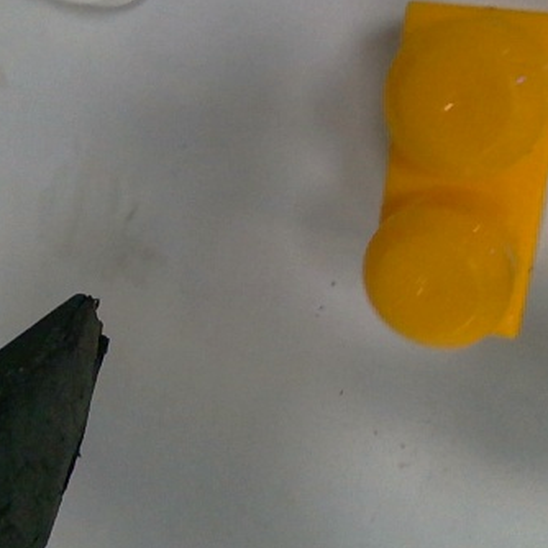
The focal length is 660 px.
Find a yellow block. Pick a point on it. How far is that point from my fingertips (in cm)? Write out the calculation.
Where the fingertips would meet: pixel (366, 318), depth ~ 10.2 cm
Yellow block: pixel (481, 74), depth ~ 11.3 cm
Forward = object depth - fingertip depth = 11.3 - 10.2 = 1.1 cm
Right of the fingertips ~ 2.1 cm
Down from the fingertips ~ -4.0 cm
Total distance = sqrt(forward**2 + right**2 + down**2) = sqrt(1.1**2 + 2.1**2 + (-4.0)**2) = 4.6 cm
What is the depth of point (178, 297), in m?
0.227
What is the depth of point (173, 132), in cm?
21.2
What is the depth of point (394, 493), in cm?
20.5
